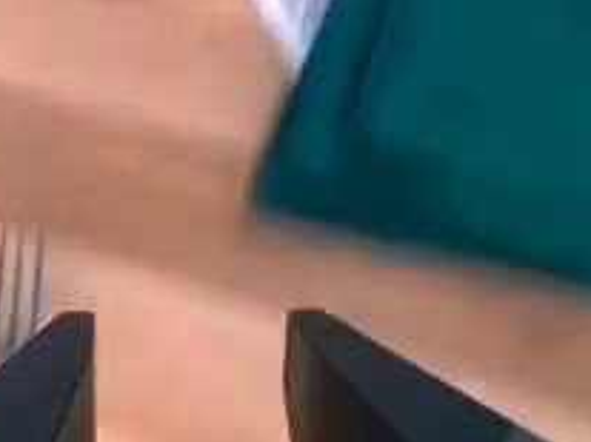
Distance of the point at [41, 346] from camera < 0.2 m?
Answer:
yes
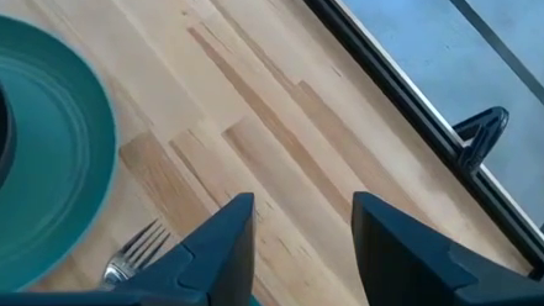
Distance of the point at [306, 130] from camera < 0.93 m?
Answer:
yes
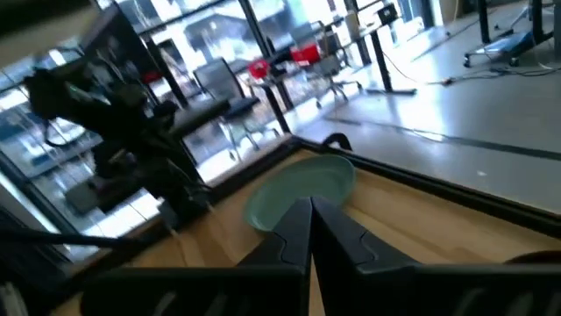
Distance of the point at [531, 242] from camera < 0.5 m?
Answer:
yes
